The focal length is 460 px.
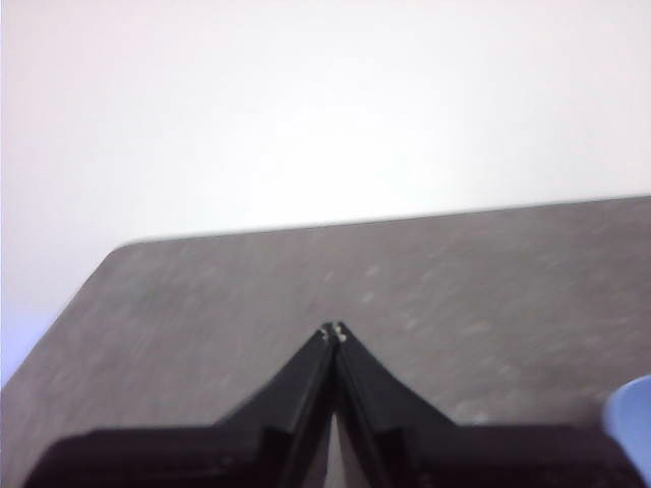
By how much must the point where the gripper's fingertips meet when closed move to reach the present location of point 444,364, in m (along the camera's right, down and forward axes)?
(0.119, 0.102, 0.367)

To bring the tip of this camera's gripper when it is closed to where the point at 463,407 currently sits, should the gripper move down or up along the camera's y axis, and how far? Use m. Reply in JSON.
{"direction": "down", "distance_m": 0.129}

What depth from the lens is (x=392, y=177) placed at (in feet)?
2.757

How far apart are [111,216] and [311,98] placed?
40.7cm

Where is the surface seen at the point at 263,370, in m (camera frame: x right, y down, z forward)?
(-0.076, 0.139, 0.510)

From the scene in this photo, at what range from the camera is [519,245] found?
0.730m

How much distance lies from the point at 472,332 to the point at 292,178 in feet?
1.405

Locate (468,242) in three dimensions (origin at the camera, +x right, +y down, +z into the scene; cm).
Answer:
(21.9, -0.4, 75.0)

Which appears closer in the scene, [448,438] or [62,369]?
[448,438]

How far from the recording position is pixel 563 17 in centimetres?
74.0

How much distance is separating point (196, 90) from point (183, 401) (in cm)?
49.1

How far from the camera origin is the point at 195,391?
48.8cm

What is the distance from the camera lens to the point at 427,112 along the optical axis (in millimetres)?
795

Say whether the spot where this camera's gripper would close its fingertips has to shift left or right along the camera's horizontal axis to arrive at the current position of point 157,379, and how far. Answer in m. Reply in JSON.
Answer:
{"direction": "left", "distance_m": 0.193}

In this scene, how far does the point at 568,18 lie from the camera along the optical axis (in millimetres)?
741

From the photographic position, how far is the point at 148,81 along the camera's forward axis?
0.730 meters

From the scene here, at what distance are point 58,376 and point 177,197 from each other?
0.376 metres

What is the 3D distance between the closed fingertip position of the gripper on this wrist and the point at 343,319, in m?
0.457

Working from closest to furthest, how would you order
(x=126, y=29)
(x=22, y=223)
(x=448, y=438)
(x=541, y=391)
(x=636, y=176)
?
(x=448, y=438), (x=541, y=391), (x=126, y=29), (x=22, y=223), (x=636, y=176)

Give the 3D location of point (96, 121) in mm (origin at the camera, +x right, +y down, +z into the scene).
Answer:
(-382, -199, 748)

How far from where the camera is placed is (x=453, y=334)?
1.781 ft

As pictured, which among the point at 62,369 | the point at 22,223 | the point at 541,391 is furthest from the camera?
the point at 22,223

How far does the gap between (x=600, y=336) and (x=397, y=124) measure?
1.500 feet

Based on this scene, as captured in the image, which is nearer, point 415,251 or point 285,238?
point 415,251

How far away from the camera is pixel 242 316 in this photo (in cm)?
60.6

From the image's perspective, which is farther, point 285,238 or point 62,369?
point 285,238

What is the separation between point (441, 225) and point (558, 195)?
0.254 m
